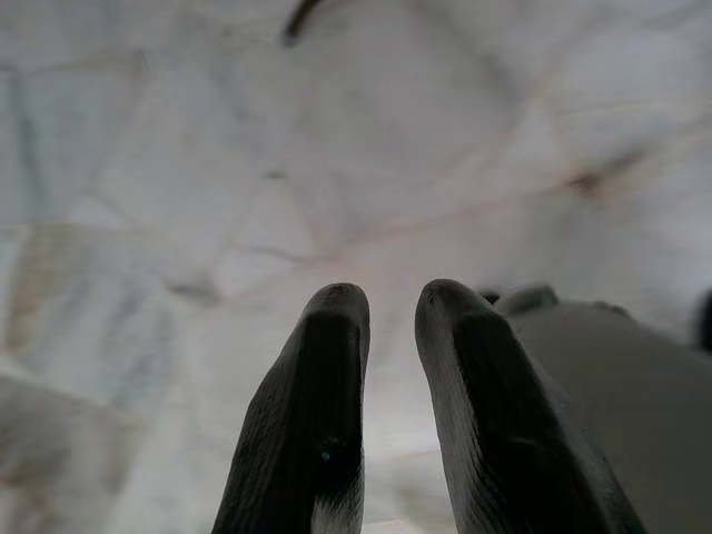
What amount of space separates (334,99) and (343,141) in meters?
0.078

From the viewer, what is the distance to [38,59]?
0.935 m

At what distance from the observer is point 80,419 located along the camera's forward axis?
2.808 ft

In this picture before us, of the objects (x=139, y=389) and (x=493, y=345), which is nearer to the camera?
(x=493, y=345)

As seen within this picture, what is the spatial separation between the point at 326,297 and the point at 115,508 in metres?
0.966

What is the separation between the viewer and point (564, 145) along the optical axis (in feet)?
2.049

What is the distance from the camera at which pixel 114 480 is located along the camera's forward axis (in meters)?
0.830

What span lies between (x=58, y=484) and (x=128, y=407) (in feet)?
0.721

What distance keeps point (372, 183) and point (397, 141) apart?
8.1 centimetres

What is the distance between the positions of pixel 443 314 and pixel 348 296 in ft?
0.060

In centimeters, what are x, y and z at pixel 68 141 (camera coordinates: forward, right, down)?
(89.7, -57.9, -24.8)

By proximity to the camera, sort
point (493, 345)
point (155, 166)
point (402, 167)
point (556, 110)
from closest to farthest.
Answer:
point (493, 345)
point (556, 110)
point (402, 167)
point (155, 166)

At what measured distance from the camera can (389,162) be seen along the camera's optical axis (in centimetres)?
74.7

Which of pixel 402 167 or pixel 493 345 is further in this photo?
pixel 402 167

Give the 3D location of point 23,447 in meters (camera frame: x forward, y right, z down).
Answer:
(0.889, -0.660, 0.356)

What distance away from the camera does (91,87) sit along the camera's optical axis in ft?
2.912

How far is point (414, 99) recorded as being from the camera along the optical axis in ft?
2.484

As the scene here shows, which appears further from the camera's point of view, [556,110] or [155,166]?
[155,166]

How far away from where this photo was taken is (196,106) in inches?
32.39

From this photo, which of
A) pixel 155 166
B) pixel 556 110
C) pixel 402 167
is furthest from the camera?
pixel 155 166

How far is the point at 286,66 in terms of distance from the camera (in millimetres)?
794

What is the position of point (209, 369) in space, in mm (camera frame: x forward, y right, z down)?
(791, -261, 180)

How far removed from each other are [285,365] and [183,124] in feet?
2.842
